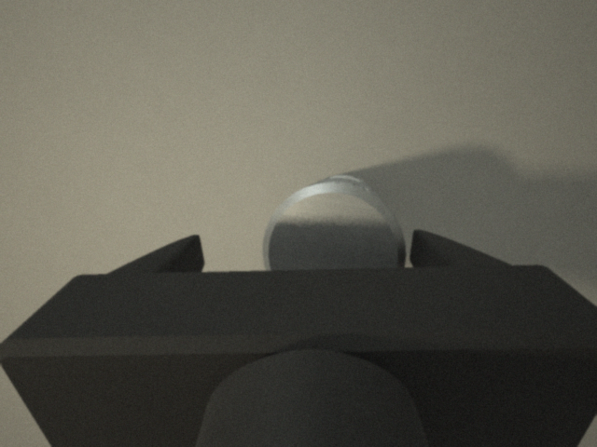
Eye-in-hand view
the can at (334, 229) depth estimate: 14.0 cm.
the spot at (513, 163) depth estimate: 23.2 cm.
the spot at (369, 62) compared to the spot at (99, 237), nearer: The spot at (369, 62).
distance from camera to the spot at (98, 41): 26.9 cm.
